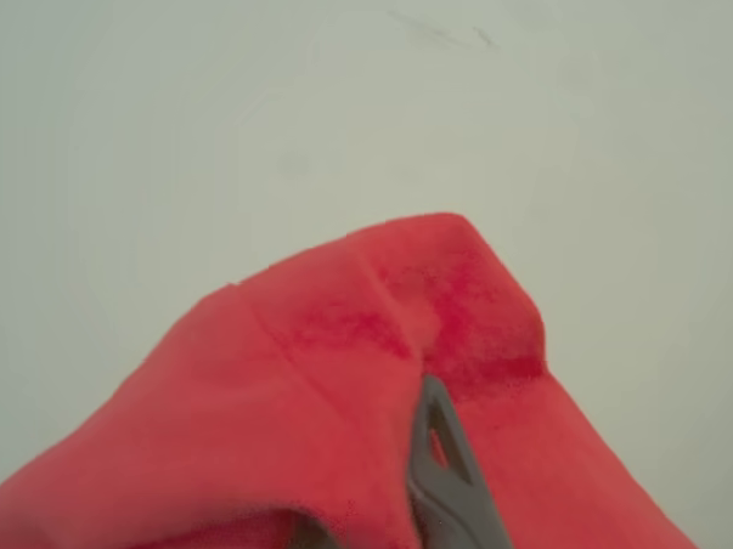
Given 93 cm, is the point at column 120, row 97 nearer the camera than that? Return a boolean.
true
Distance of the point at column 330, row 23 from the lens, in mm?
406 mm
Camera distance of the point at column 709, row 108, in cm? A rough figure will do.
44 cm
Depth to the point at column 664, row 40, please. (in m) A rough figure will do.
0.43 m
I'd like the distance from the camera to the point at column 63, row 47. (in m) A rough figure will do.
0.40 m
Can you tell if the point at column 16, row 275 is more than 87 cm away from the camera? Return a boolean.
false
